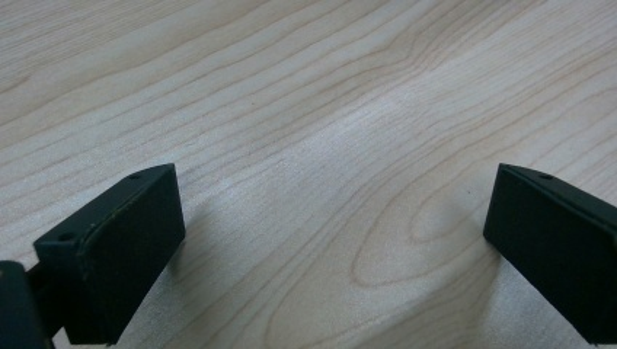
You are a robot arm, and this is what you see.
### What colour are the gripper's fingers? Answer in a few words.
Black.

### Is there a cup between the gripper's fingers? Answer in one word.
No

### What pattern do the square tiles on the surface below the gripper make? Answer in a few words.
No tiles; it's wood grain.

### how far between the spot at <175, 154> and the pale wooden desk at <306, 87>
around 6.1 cm

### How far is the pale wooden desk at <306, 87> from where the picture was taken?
around 13.9 cm

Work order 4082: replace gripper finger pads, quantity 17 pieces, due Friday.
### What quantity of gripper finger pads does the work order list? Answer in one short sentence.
The work order lists 17 pieces.

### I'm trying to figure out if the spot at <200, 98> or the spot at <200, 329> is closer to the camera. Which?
the spot at <200, 329>

